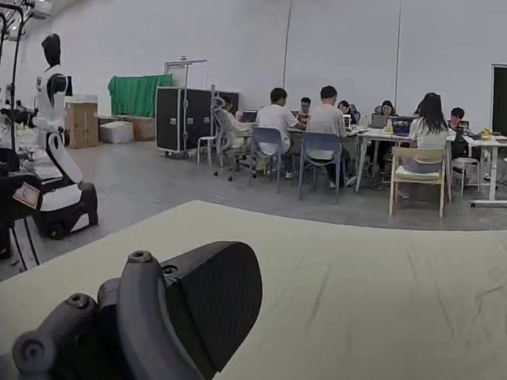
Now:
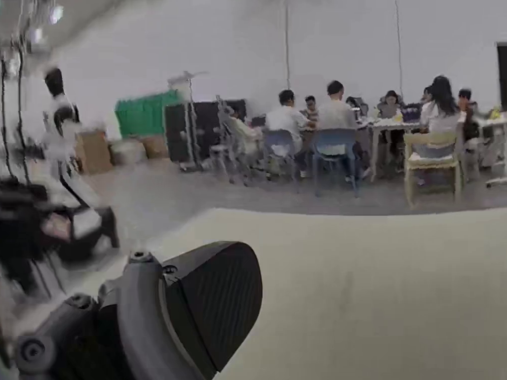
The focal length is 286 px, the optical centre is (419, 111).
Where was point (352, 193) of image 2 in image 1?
[333, 200]
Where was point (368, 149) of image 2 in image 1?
[355, 157]
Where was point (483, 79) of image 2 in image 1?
[476, 99]
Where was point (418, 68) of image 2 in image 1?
[413, 81]
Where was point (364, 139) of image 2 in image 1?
[352, 147]
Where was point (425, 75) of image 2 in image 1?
[418, 89]
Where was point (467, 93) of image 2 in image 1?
[459, 112]
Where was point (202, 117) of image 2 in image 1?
[193, 105]
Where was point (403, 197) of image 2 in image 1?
[385, 209]
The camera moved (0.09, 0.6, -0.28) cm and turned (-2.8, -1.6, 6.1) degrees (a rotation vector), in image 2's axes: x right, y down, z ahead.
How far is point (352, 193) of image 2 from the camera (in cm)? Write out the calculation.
Match in image 1: (333, 200)
Lens distortion: too large to triangulate
Depth by eye ≈ 322.9 cm
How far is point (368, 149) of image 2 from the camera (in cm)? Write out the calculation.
Match in image 1: (355, 157)
Lens distortion: small
With the camera's turn undone = (355, 157) rotated by (2.8, 1.6, -6.1) degrees = (368, 149)
Parallax in x = 368 - 368 = 0 px, too small to triangulate
Depth by eye ≈ 386.2 cm
